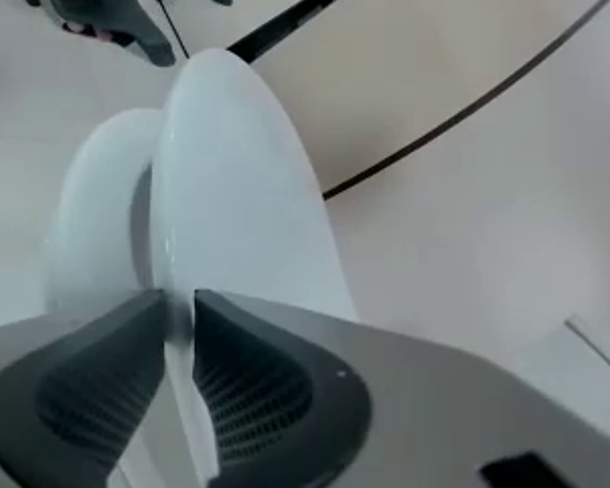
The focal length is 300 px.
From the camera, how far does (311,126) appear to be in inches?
50.80

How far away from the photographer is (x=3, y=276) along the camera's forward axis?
0.36 meters

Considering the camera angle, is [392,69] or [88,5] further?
[392,69]

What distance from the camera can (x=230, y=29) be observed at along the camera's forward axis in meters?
1.46

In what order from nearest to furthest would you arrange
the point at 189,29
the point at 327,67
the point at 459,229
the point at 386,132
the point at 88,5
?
the point at 88,5
the point at 459,229
the point at 386,132
the point at 327,67
the point at 189,29

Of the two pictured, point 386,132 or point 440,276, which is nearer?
point 440,276

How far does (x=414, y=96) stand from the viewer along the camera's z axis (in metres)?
1.12

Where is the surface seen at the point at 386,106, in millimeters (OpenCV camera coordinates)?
(343, -505, 1167)

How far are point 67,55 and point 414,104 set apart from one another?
1236 mm

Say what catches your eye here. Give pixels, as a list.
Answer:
- seat [86, 211]

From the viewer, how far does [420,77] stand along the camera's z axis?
3.681 ft

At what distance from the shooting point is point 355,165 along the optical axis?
1.19 metres

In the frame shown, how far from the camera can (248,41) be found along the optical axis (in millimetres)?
1502

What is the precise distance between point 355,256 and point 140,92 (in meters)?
0.98

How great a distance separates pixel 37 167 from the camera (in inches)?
17.98

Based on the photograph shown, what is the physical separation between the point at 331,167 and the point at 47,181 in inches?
39.30

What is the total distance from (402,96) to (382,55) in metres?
0.23

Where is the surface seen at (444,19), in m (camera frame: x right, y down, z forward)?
(0.659, -0.841, 1.091)
